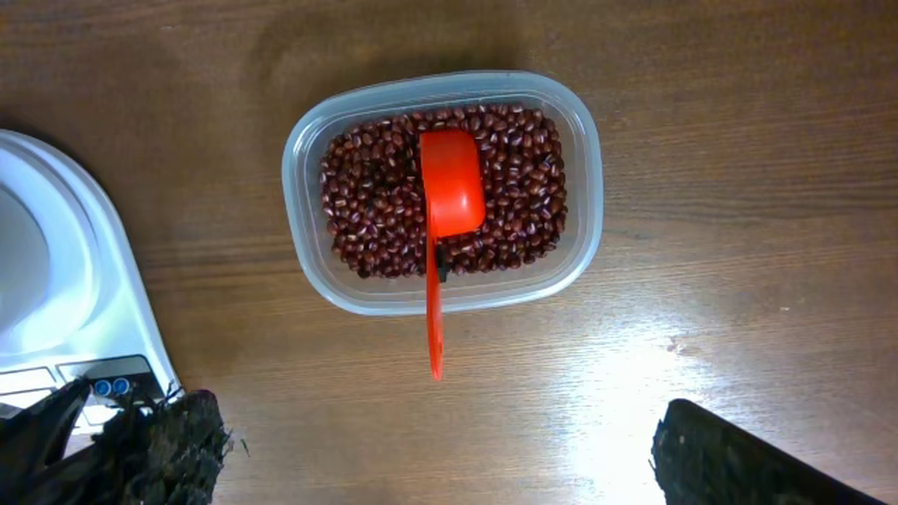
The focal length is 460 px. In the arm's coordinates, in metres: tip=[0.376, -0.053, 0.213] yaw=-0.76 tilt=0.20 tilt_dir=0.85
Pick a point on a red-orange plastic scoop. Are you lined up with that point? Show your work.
Red-orange plastic scoop: at (451, 166)
Going straight down, the gripper lands at: (449, 247)
Offset right in the image ≈ 0.001 m
Offset up in the image ≈ 0.045 m
Image right, in the arm's axes = (cos(yaw), sin(yaw)) = (cos(-0.76), sin(-0.76)) = (0.725, -0.689)
Image up, in the arm's axes = (-sin(yaw), cos(yaw)) = (0.689, 0.725)
Move = offset right · image right + offset up · image up = 0.001 · (0.725, -0.689) + 0.045 · (0.689, 0.725) = (0.032, 0.032) m
Goal = tip + move = (0.376, -0.053) + (0.032, 0.032) = (0.408, -0.021) m
Distance to move = √(0.032² + 0.032²) = 0.045 m
Lined up (within 0.02 m)? 0.045 ≥ 0.02, so no
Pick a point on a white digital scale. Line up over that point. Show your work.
White digital scale: at (79, 331)
Going straight down, the gripper lands at: (449, 247)
Offset right in the image ≈ -0.255 m
Offset up in the image ≈ -0.069 m
Image right, in the arm's axes = (cos(yaw), sin(yaw)) = (cos(-0.76), sin(-0.76)) = (0.725, -0.689)
Image up, in the arm's axes = (-sin(yaw), cos(yaw)) = (0.689, 0.725)
Move = offset right · image right + offset up · image up = -0.255 · (0.725, -0.689) + (-0.069) · (0.689, 0.725) = (-0.232, 0.126) m
Goal = tip + move = (0.376, -0.053) + (-0.232, 0.126) = (0.144, 0.073) m
Distance to move = √((-0.232)² + 0.126²) = 0.264 m
Lined up before the move (within 0.02 m)? 0.264 ≥ 0.02, so no
